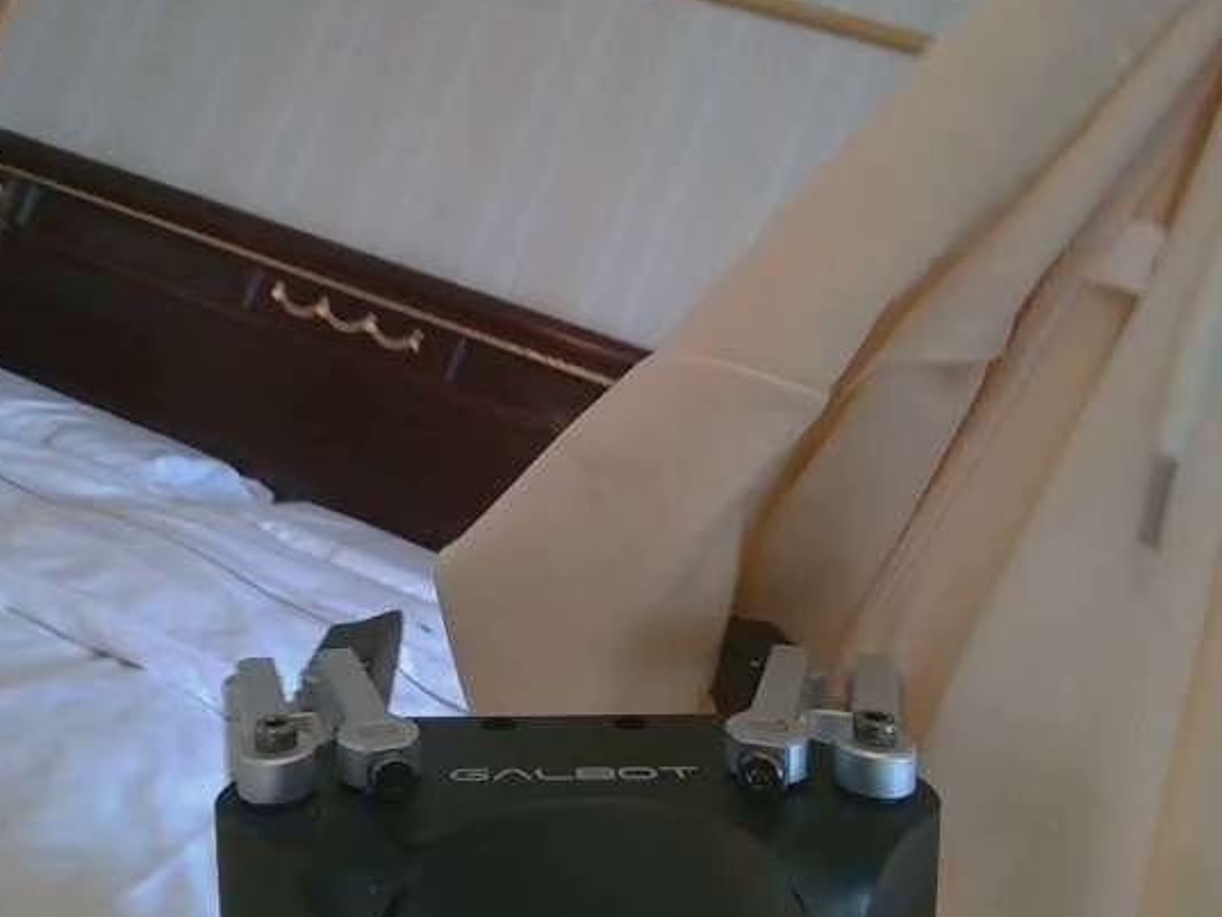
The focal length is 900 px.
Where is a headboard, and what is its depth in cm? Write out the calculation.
Position in the image: (385, 392)
Opposite edges: (241, 469), (319, 241)
Span in the image = √((319 − 241)² + (469 − 241)²) = 241 px
Physical span ≈ 51.4 cm
Distance from the camera = focal length × physical span / span in the image = 900 × 51.4 / 241 = 192.0 cm
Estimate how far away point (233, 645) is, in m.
0.76
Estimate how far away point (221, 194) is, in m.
2.03
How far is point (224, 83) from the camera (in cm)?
206.8
